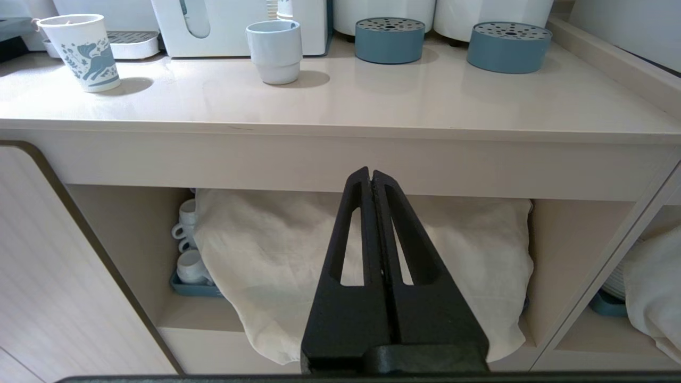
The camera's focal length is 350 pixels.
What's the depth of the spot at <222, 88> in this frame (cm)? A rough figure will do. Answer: 50 cm
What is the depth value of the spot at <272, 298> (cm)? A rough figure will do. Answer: 73 cm
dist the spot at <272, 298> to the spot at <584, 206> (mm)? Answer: 603 mm
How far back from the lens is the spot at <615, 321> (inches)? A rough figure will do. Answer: 29 in
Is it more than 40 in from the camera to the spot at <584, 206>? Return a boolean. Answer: false
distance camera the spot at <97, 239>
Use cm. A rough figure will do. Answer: 57 cm
